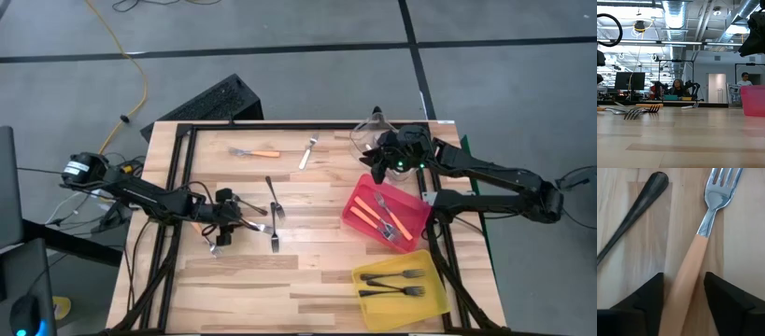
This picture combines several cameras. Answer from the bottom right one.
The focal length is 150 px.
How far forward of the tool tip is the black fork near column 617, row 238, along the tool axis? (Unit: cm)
1.0

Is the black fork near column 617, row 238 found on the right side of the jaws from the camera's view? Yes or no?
no

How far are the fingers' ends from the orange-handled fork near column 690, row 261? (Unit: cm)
1.7

